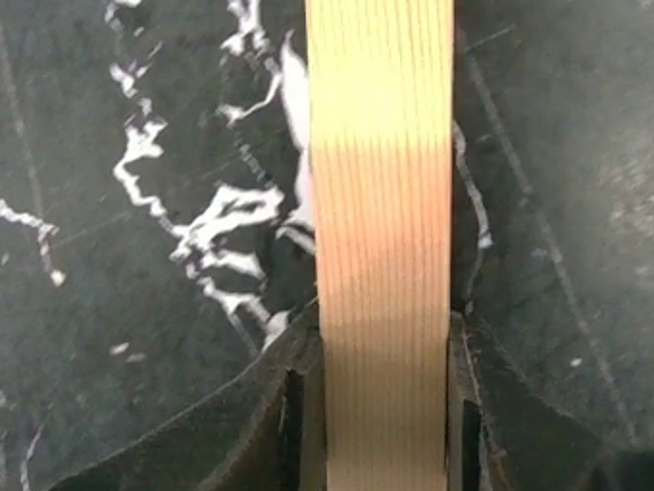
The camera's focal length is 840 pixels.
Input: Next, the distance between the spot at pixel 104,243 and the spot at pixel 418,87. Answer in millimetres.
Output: 73 millimetres
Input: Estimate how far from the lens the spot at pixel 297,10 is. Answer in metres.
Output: 0.136 metres
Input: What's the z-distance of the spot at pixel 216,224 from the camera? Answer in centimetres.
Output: 15.3 centimetres
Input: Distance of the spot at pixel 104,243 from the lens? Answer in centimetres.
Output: 15.9 centimetres
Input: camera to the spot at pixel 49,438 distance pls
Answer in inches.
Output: 7.0 inches
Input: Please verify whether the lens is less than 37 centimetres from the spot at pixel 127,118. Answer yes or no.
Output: yes
